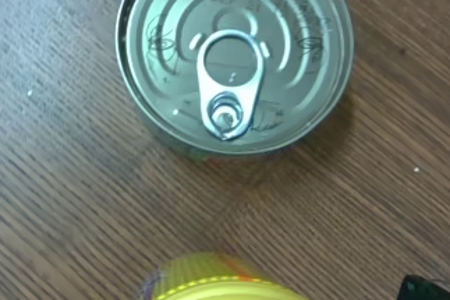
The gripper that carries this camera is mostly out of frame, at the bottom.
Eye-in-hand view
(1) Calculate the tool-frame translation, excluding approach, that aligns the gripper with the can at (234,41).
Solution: 0.7 inches to the right and 1.4 inches up
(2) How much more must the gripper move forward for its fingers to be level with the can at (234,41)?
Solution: 2.8 inches
